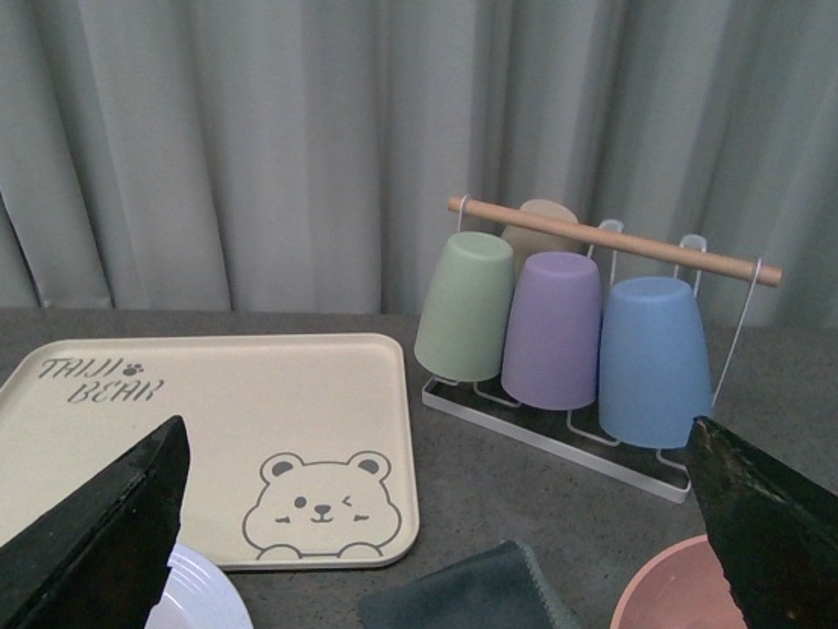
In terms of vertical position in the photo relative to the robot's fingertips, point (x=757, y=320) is further up.
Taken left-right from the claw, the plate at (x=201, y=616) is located 0.113 m to the left.
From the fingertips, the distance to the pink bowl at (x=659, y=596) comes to 0.292 m.
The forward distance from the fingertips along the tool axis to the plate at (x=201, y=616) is 0.138 m.
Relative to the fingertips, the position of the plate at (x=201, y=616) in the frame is lower.
